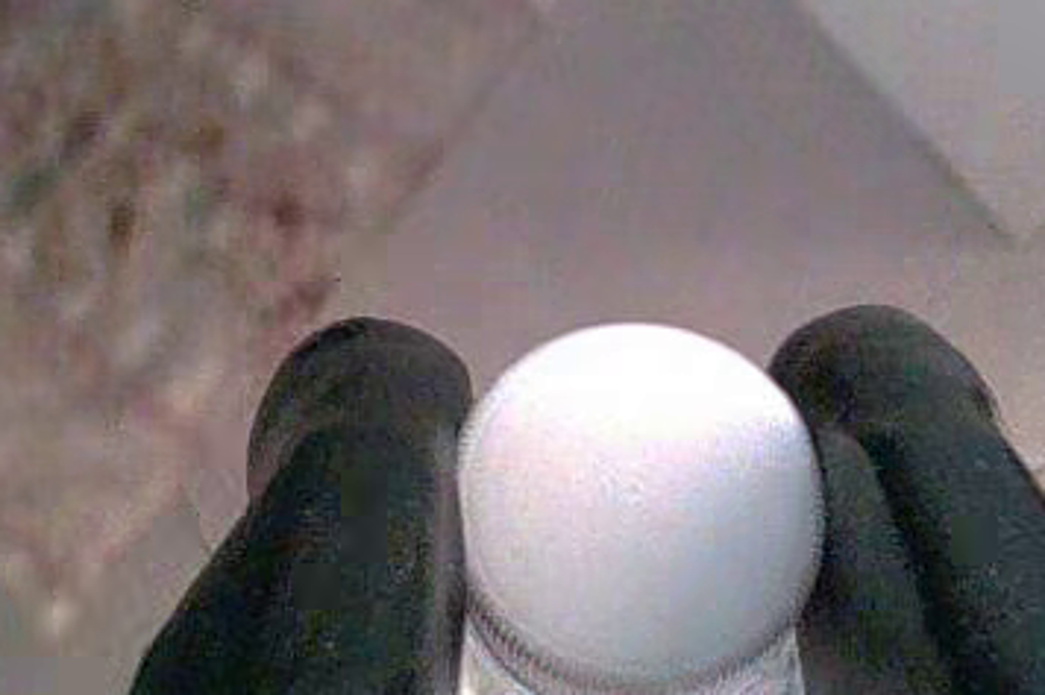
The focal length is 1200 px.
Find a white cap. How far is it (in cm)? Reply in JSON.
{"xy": [641, 488], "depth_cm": 8.3}
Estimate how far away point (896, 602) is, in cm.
6.8
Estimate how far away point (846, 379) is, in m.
0.085
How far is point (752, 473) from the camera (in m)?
0.083
